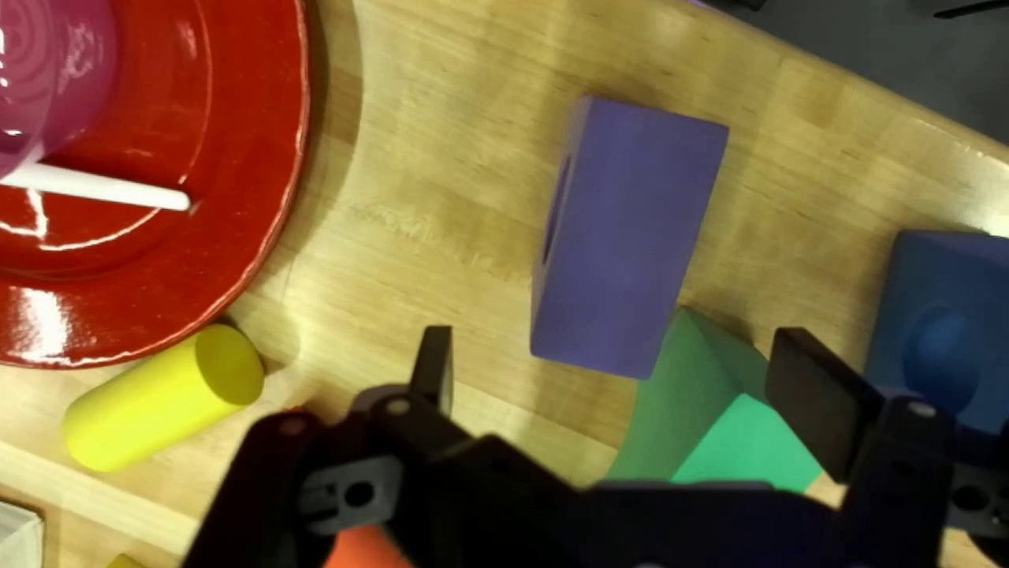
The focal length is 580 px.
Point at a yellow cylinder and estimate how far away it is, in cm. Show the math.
Location: (163, 399)
Endpoints: (142, 363), (183, 439)
Span in pixels = sqrt((183 - 142)**2 + (439 - 363)**2) = 86 px
Actual span ~ 3.6 cm
Distance from the camera = focal length * actual span / span in pixels = 580 * 3.6 / 86 = 24.3 cm
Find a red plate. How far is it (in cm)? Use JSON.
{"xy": [247, 205], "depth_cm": 22.4}
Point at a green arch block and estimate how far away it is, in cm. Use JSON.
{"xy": [686, 401], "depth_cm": 19.6}
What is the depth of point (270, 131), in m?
0.215
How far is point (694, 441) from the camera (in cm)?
17.8
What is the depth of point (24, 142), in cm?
23.2
